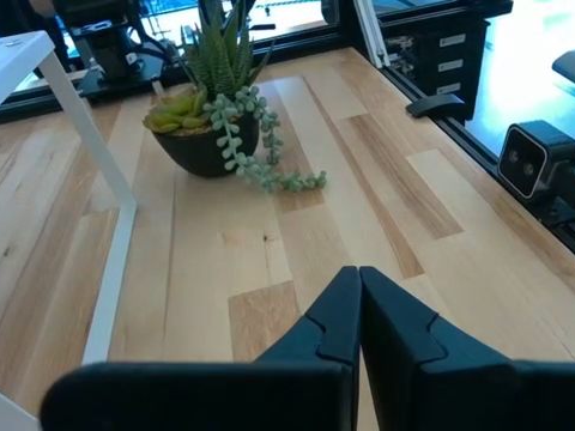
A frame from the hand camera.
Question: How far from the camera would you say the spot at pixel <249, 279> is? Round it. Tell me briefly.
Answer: It's 29 cm away.

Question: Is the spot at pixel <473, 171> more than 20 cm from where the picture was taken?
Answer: yes

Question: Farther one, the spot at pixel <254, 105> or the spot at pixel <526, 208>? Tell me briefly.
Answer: The spot at pixel <254, 105>, I'd say.

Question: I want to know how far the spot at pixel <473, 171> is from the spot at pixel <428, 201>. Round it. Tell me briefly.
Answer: The distance is about 6 cm.

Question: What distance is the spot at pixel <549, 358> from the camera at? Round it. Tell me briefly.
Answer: I'd estimate 20 cm.

